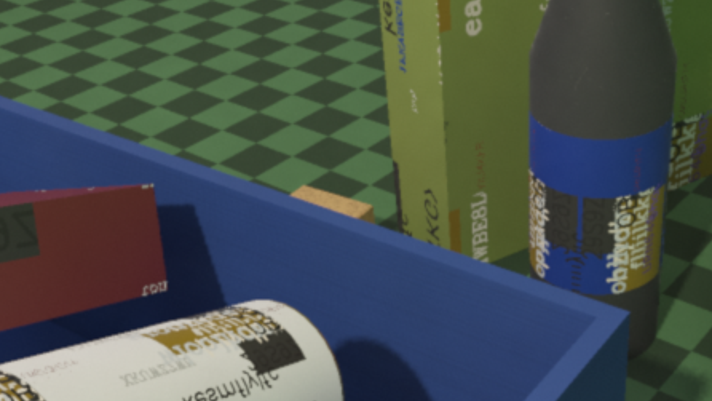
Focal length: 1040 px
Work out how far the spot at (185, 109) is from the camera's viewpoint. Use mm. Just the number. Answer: 725
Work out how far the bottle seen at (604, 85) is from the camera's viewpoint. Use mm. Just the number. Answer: 388
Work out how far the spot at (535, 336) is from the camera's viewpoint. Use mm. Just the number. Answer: 318
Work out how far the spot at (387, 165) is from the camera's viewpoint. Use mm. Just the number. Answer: 635
